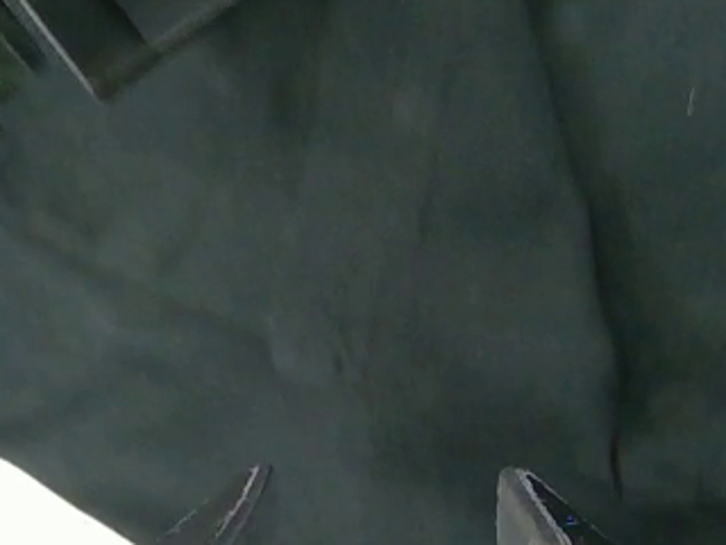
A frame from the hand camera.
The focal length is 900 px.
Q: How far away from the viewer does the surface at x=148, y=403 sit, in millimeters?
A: 248 millimeters
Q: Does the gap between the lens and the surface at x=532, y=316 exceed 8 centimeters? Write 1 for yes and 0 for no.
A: 1
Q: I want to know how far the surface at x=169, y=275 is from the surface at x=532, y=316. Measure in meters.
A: 0.104 meters
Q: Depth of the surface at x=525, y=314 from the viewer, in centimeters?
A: 18.7 centimeters
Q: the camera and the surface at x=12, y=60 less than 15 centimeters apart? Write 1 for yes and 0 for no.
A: 1
